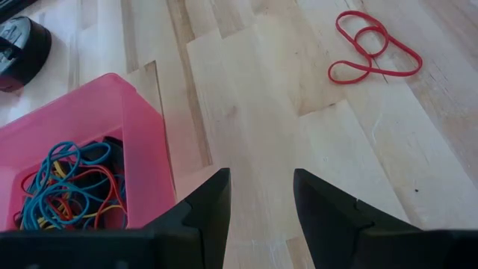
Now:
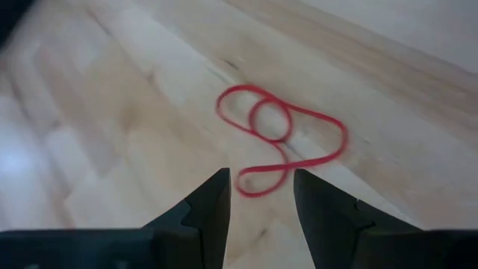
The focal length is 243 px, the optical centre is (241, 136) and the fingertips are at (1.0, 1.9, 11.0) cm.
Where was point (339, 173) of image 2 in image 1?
[401, 89]
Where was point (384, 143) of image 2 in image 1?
[442, 80]
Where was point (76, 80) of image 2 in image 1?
out of view
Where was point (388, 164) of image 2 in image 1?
[439, 93]
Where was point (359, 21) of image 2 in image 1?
out of view
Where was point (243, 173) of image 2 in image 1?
[337, 63]
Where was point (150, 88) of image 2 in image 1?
out of view
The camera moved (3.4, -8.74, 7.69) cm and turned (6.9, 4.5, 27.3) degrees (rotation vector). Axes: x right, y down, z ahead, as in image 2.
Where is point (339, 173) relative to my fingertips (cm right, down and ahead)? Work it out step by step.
Match in image 1: (401, 89)
Lens distortion: small
With the camera's turn undone = (401, 89) rotated by (-6.9, -4.5, -27.3) degrees = (342, 60)
Shift in y = 60 - 173 = -113 px
Pixels from centre = 60 - 136 = -76 px
Depth = (focal length * move down - pixels from centre * move ahead) / shift = (243 * (-8.74) - (-76) * 7.69) / (-113) = (-2123.82 - (-584.44)) / (-113) = -1539.38 / (-113) = 13.6 cm
Right of the camera = (x - centre x) * depth / focal length = (339 - 241) * 13.6 / 243 = 5.5 cm
Down from the camera = (y - centre y) * depth / focal length = (173 - 136) * 13.6 / 243 = 2.1 cm
From the fingertips = (right, down, depth) - fingertips = (5.5, 2.1, 13.6) - (1.0, 1.9, 11.0) = (4.5, 0.2, 2.6) cm
Between the fingers? no
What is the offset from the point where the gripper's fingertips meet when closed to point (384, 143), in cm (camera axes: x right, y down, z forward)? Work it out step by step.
Match in image 1: (442, 80)
Lens distortion: small
With the camera's turn undone = (442, 80) rotated by (-6.9, -4.5, -27.3) degrees = (369, 38)
Shift in y = 38 - 143 = -105 px
Pixels from centre = 38 - 136 = -98 px
Depth = (focal length * move down - pixels from centre * move ahead) / shift = (243 * (-8.74) - (-98) * 7.69) / (-105) = (-2123.82 - (-753.62)) / (-105) = -1370.2 / (-105) = 13.0 cm
Right of the camera = (x - centre x) * depth / focal length = (384 - 241) * 13.0 / 243 = 7.7 cm
Down from the camera = (y - centre y) * depth / focal length = (143 - 136) * 13.0 / 243 = 0.4 cm
From the fingertips = (right, down, depth) - fingertips = (7.7, 0.4, 13.0) - (1.0, 1.9, 11.0) = (6.7, -1.5, 2.0) cm
Between the fingers? no
